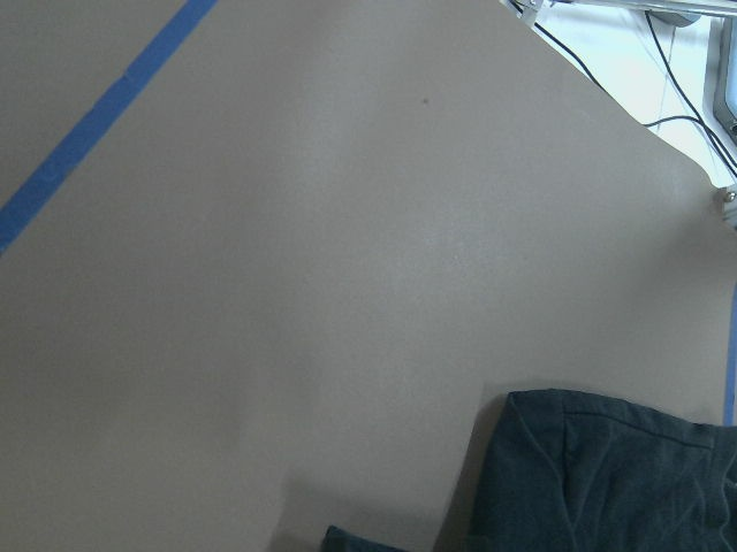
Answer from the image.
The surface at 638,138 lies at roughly thirty-nine centimetres from the camera.
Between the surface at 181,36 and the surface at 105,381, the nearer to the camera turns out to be the surface at 105,381.
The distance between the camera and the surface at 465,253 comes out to twenty-nine centimetres.
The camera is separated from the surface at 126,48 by twenty-three centimetres.
